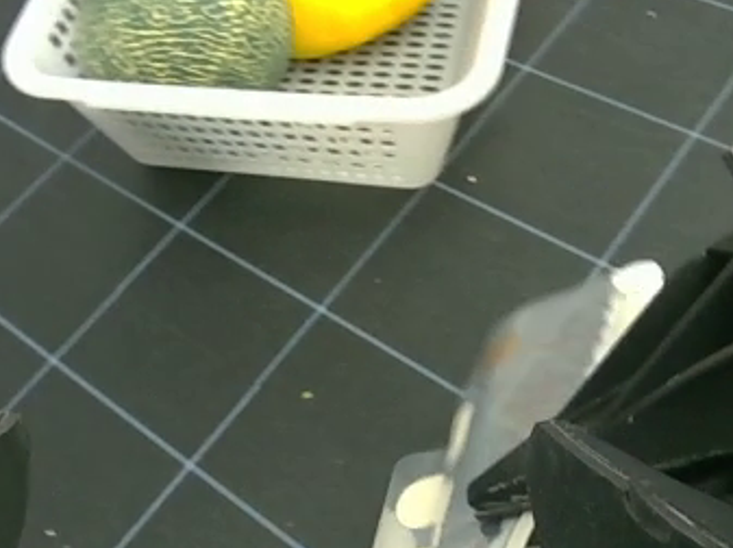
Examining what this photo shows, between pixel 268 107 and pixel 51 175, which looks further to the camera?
pixel 51 175

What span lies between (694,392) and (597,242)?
0.332m

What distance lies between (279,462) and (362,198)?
0.166 m

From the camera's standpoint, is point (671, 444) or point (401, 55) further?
point (401, 55)

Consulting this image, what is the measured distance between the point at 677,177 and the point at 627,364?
1.053 ft

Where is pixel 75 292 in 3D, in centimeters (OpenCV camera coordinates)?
(-16.9, 1.1, 48.5)

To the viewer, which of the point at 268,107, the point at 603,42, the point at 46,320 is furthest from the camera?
the point at 603,42

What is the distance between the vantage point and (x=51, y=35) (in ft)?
1.540

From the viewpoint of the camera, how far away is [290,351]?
44.8cm

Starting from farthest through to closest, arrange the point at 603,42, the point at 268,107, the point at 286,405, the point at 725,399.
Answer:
the point at 603,42 → the point at 286,405 → the point at 268,107 → the point at 725,399

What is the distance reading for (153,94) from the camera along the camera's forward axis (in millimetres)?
415

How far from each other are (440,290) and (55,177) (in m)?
0.261

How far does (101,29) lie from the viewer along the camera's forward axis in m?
0.431

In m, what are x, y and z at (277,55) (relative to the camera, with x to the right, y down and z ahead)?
(-0.048, -0.116, 0.461)

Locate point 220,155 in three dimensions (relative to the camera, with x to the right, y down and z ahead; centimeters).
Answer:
(-8.4, -6.7, 48.8)

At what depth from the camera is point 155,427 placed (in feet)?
1.412

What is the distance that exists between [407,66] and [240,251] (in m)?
0.162

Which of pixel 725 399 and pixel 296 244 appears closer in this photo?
pixel 725 399

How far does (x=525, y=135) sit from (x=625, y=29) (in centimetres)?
10.6

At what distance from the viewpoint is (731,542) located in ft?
0.292

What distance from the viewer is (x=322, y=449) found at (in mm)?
415

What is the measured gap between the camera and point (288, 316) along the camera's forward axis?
460 mm

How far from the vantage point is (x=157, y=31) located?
42.4cm
